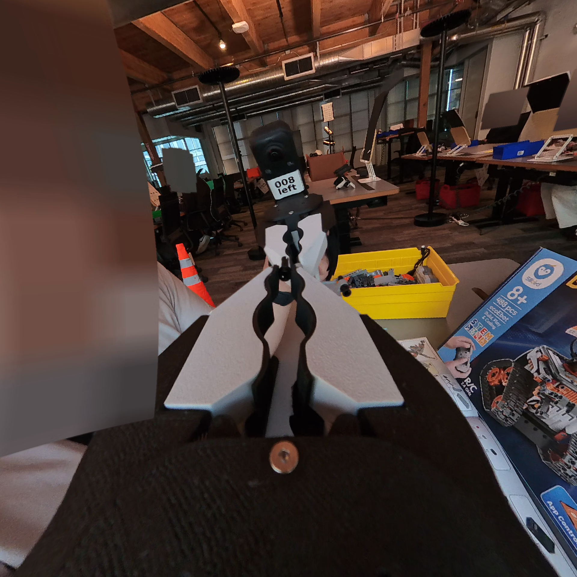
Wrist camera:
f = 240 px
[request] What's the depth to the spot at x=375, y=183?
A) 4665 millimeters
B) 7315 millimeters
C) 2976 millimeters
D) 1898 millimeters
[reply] D
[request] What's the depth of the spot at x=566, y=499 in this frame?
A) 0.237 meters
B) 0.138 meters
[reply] A
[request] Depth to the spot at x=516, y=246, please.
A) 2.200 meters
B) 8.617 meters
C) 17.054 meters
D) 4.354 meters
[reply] A
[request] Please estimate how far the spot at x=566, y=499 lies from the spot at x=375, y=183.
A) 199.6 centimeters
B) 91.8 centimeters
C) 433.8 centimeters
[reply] A
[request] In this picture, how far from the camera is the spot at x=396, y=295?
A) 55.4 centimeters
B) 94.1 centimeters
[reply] A
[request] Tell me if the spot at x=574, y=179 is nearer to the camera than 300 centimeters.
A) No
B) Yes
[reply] B
